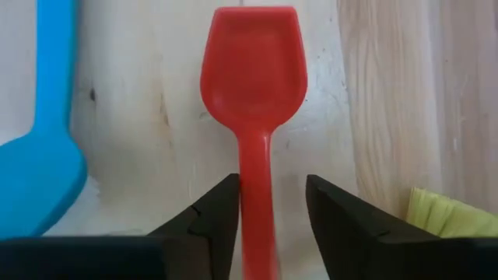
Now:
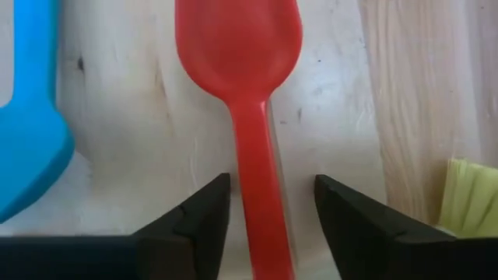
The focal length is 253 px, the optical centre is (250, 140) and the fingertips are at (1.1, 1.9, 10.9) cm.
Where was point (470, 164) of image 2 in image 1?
[428, 194]
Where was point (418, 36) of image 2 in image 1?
[392, 80]
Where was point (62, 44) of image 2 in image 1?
[76, 79]
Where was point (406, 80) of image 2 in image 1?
[380, 119]
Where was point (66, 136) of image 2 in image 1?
[81, 161]
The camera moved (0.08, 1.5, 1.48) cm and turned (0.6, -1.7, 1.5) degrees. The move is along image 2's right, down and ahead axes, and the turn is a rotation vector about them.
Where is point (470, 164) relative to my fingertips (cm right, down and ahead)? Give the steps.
Match in image 1: (428, 194)
Lens distortion: small
Corrected for the turn = (428, 194) rotated by (-0.6, 1.7, -1.5) degrees = (441, 193)
Parallax in x = 441 - 470 = -29 px
Pixels from centre = 441 - 250 = 191 px
Depth = (focal length × move right - pixels from centre × move ahead) / parallax = (253 × 0.08 - 191 × 1.48) / (-29) = (20.24 - 282.68) / (-29) = -262.44 / (-29) = 9.0 cm
Right of the camera = (x - centre x) × depth / focal length = (470 - 250) × 9.0 / 253 = 7.8 cm
Down from the camera = (y - centre y) × depth / focal length = (164 - 140) × 9.0 / 253 = 0.9 cm
From the fingertips = (right, down, depth) - fingertips = (7.8, 0.9, 9.0) - (1.1, 1.9, 10.9) = (6.7, -1.0, -1.9) cm
Would closing now pinch that exact spot? no
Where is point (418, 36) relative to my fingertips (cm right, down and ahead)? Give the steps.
Match in image 1: (392, 80)
Lens distortion: small
Corrected for the turn = (392, 80) rotated by (-0.6, 1.7, -1.5) degrees = (400, 78)
Parallax in y = 78 - 36 = 42 px
Pixels from centre = 78 - 140 = -62 px
Depth = (focal length × move down - pixels from centre × move ahead) / parallax = (253 × 1.5 - (-62) × 1.48) / 42 = (379.5 - (-91.76)) / 42 = 471.26 / 42 = 11.2 cm
Right of the camera = (x - centre x) × depth / focal length = (418 - 250) × 11.2 / 253 = 7.4 cm
Down from the camera = (y - centre y) × depth / focal length = (36 - 140) × 11.2 / 253 = -4.6 cm
From the fingertips = (right, down, depth) - fingertips = (7.4, -4.6, 11.2) - (1.1, 1.9, 10.9) = (6.3, -6.5, 0.3) cm
Would closing now pinch that exact spot? no
